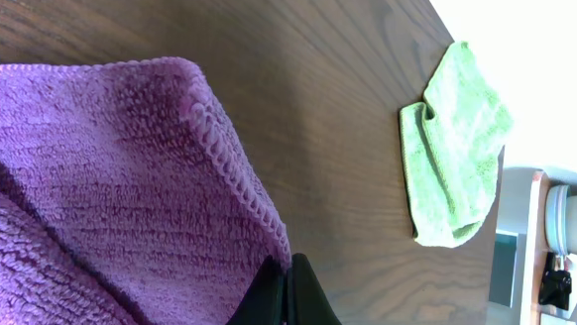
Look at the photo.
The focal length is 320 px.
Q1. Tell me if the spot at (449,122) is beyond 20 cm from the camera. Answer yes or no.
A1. Yes.

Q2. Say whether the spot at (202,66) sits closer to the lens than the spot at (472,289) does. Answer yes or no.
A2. Yes.

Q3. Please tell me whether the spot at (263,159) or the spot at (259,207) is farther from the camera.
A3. spot at (263,159)

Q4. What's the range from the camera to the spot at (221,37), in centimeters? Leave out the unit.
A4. 18.3

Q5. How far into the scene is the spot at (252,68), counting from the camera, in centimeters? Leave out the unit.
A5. 19.7

